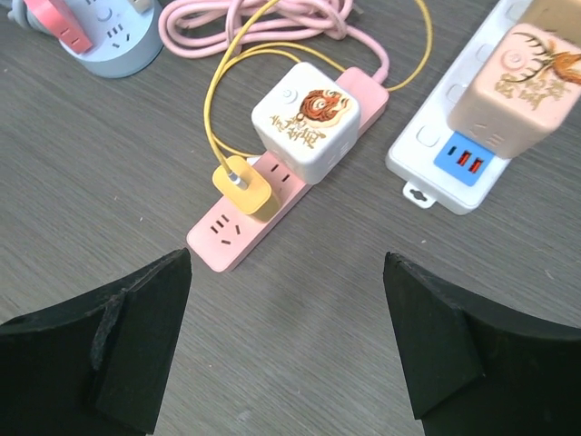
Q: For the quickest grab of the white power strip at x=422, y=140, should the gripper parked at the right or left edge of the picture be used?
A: right
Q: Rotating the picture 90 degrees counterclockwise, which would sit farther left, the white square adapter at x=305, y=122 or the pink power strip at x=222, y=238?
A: the white square adapter
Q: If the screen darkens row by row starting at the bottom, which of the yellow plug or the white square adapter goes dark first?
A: the yellow plug
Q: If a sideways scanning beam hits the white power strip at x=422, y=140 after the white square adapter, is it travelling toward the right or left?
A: right
